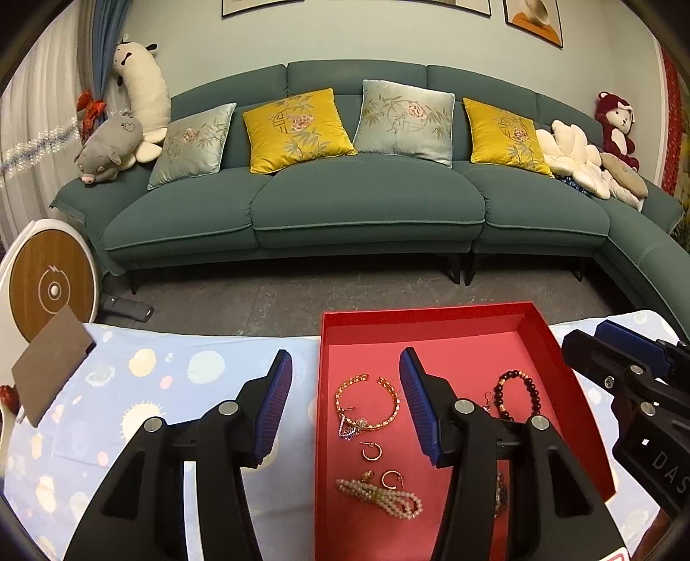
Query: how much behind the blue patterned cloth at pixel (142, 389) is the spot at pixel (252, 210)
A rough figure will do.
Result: 494 millimeters
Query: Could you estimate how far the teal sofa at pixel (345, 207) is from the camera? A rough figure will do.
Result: 709 millimeters
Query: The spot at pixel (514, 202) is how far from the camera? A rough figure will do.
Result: 702 millimeters
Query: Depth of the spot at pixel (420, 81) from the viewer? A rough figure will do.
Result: 1006 millimeters
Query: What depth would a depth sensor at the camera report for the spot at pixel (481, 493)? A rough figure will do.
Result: 44 millimeters
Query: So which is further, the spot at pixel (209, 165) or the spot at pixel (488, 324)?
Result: the spot at pixel (209, 165)
